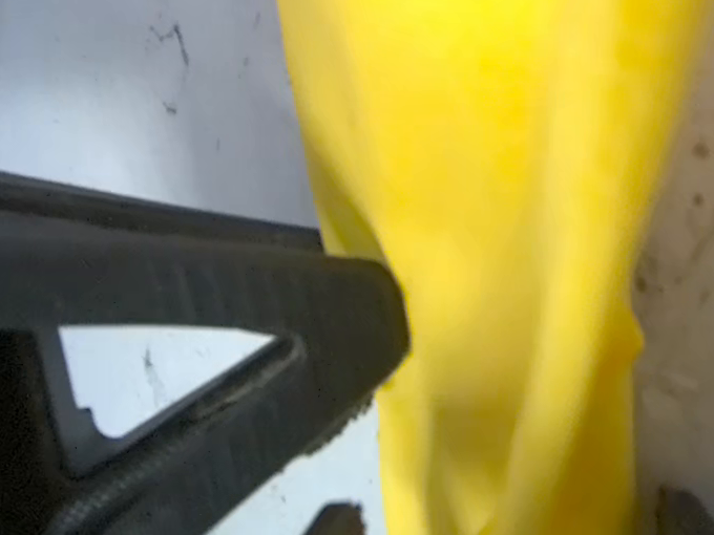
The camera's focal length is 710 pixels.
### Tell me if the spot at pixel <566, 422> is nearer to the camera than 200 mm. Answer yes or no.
yes

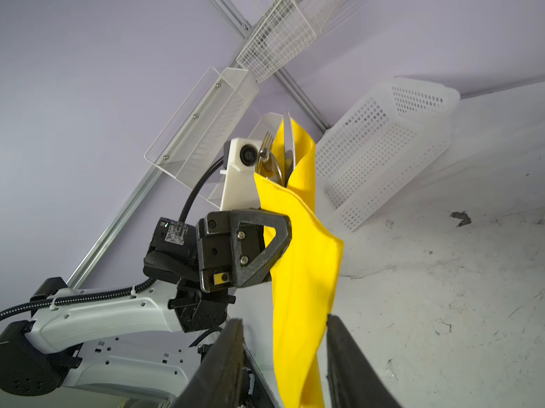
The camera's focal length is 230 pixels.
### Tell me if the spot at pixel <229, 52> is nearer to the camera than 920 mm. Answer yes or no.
yes

